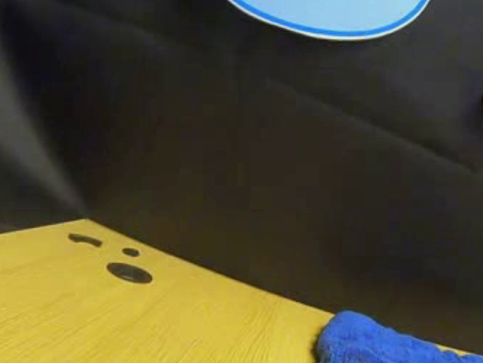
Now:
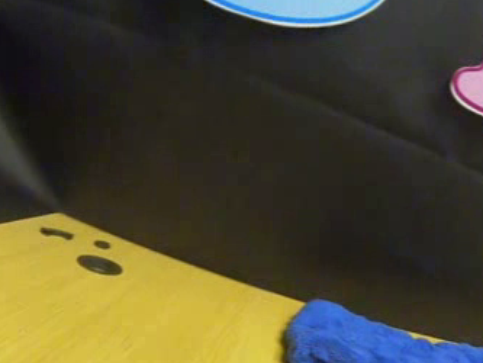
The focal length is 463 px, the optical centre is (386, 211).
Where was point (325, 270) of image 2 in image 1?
[354, 282]
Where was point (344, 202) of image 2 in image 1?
[376, 215]
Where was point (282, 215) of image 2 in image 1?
[313, 226]
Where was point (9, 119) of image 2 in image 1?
[38, 124]
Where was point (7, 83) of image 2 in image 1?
[37, 87]
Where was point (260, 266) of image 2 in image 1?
[289, 277]
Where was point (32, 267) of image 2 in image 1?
[61, 274]
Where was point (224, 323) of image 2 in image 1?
[255, 333]
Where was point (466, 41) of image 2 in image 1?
out of view
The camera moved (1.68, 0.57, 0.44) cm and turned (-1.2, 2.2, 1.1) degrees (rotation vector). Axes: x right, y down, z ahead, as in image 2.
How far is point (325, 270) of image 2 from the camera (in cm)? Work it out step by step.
In image 1: (354, 282)
Lens distortion: too large to triangulate
Depth by eye ≈ 57.0 cm
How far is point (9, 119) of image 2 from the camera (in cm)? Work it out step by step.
In image 1: (38, 124)
Lens distortion: too large to triangulate
Depth by eye ≈ 44.4 cm
